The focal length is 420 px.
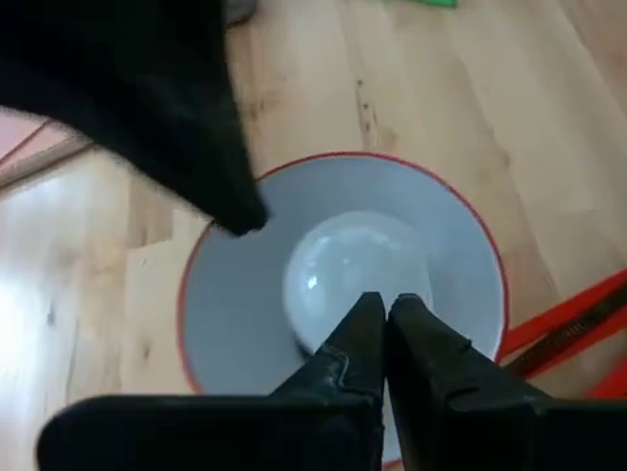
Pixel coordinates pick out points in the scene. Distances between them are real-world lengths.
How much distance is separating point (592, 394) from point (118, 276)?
0.35 meters

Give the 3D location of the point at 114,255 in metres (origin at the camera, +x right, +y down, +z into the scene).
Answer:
(-0.167, 0.017, 0.369)

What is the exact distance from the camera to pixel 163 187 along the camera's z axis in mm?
123

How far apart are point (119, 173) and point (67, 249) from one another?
8.1 cm

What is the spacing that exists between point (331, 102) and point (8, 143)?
0.34 metres

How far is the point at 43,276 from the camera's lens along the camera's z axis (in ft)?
1.26

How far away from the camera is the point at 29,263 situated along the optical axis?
39.6 cm

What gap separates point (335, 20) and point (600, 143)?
25.6cm

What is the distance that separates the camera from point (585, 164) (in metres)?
0.27

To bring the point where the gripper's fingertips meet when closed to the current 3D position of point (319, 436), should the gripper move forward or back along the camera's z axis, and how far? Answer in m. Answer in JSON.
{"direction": "back", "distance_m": 0.074}

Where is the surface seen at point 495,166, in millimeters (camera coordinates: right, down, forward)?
(131, -49, 294)

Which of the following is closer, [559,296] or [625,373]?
[625,373]

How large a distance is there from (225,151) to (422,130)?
23.5cm

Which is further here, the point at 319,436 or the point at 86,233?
the point at 86,233

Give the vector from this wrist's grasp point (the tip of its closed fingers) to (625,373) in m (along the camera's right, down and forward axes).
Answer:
(0.145, 0.053, 0.100)

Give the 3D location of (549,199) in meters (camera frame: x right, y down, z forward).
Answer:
(0.159, -0.024, 0.273)

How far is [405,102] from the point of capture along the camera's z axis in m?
0.34

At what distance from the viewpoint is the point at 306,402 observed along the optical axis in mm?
35

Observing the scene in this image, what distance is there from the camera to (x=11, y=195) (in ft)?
1.44

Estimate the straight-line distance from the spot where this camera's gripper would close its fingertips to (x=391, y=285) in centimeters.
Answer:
4.0

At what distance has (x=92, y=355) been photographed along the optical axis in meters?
0.34

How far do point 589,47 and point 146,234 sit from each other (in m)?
0.38

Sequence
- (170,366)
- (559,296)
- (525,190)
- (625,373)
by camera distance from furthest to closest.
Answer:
(170,366) > (525,190) > (559,296) > (625,373)

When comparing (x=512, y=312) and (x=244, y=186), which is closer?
(x=244, y=186)

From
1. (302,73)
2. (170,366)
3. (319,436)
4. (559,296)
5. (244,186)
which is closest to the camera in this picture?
(319,436)

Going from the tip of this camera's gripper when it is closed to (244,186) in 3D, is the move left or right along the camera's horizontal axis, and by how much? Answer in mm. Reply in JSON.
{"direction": "left", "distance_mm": 40}

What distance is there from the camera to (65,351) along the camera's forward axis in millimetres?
346
